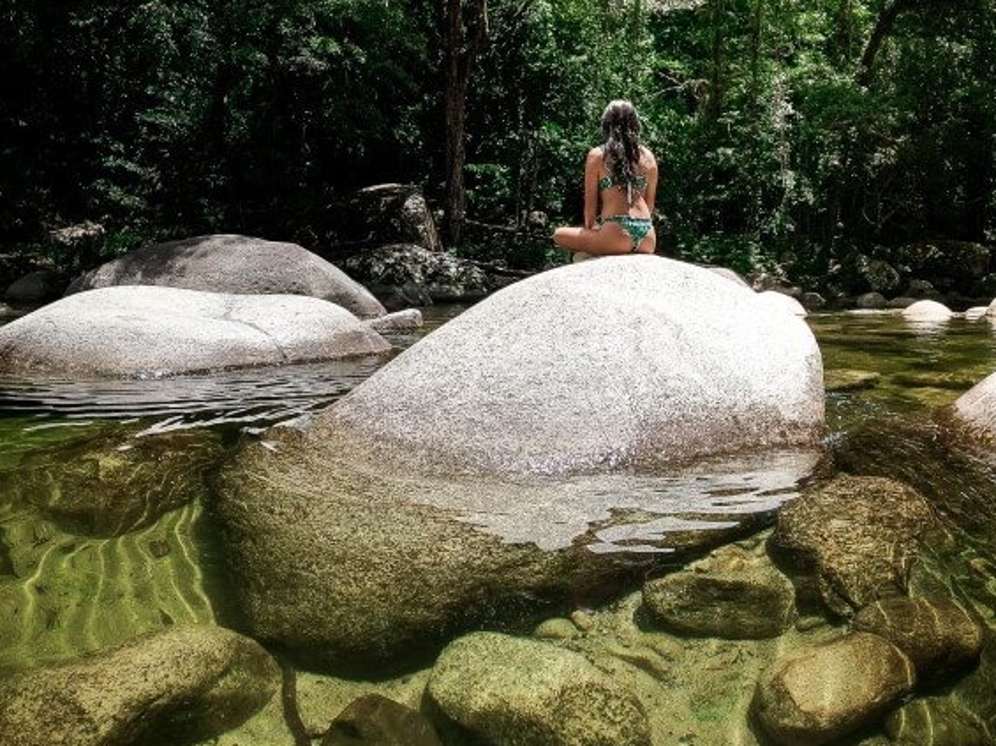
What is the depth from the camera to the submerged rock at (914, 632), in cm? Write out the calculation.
Edge pixels: (878, 599), (970, 664)
True span across the view ≈ 28.4 cm
Span in pixels = √((970 - 878)² + (664 - 599)²) = 113 px
Focal length ≈ 900 px
Depth = focal length × true span / span in pixels = 900 × 28.4 / 113 = 226.2 cm
